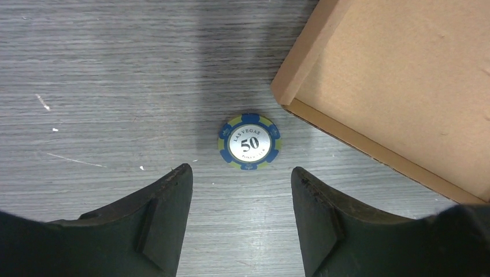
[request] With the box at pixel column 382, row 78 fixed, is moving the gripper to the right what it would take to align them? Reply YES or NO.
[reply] YES
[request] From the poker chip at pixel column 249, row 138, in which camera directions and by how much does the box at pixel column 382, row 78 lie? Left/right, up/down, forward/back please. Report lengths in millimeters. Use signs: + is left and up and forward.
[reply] [-77, 35, -13]
